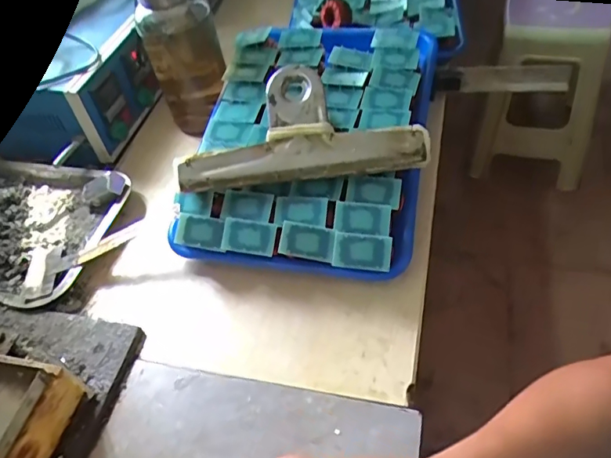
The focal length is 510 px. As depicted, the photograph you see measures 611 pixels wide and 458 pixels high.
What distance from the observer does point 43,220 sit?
23.52 inches

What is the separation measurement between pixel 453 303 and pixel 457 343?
0.137 meters

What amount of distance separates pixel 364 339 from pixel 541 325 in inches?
49.65

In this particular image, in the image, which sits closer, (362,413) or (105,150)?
(362,413)

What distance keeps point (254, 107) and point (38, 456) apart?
1.232 ft

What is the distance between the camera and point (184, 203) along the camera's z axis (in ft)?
1.667

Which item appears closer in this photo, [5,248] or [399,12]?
[5,248]

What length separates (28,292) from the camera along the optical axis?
504 mm

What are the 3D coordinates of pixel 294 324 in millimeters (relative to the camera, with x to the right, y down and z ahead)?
(-10, 87, 470)

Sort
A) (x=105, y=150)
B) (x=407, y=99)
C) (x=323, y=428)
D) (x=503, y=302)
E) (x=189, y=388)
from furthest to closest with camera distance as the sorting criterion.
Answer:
(x=503, y=302), (x=105, y=150), (x=407, y=99), (x=189, y=388), (x=323, y=428)

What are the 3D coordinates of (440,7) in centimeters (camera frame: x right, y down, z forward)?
(16.7, -27.3, 63.2)

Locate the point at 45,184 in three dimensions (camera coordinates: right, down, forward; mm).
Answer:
(-321, -55, 633)

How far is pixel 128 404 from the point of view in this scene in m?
0.440

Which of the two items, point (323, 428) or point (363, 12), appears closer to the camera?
point (323, 428)

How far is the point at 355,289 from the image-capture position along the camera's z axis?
1.577ft

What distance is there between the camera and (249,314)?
1.597 ft

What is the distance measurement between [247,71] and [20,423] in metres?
0.407

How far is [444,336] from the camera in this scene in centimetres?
155.9

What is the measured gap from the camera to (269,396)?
420 millimetres

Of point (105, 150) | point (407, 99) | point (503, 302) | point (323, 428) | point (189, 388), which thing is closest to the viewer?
point (323, 428)

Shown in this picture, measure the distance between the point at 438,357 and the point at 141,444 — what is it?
4.270 ft

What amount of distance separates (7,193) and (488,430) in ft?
1.930

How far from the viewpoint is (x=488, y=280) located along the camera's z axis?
1.460m
